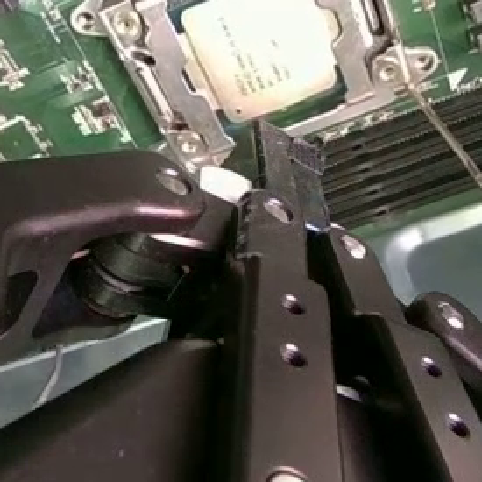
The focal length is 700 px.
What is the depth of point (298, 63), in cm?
21.8
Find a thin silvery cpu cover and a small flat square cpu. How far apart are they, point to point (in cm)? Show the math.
Thin silvery cpu cover: pixel (158, 49), depth ~ 21.6 cm
Small flat square cpu: pixel (260, 48), depth ~ 21.5 cm
Offset across the image ~ 3.2 cm
Depth offset = 21.6 - 21.5 = 0.1 cm
Distance = sqrt(offset across the image**2 + depth offset**2) = sqrt(3.2**2 + 0.1**2) = 3.2 cm
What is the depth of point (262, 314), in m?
0.092
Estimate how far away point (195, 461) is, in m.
0.073
